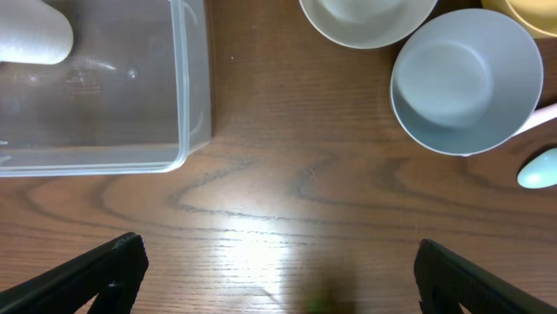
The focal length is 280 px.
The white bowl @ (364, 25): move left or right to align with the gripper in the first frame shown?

left

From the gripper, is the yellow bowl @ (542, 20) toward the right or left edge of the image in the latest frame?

right

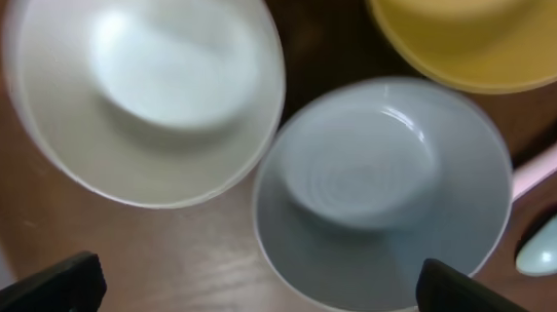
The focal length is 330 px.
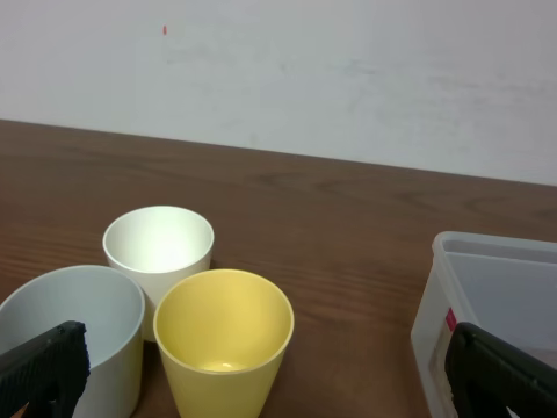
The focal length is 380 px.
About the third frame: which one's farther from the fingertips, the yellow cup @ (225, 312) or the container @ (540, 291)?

container

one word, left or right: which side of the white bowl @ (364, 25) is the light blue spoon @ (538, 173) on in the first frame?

right

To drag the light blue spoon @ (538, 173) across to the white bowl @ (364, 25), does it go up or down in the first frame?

up

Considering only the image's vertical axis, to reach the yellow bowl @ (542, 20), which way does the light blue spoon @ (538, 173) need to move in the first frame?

up

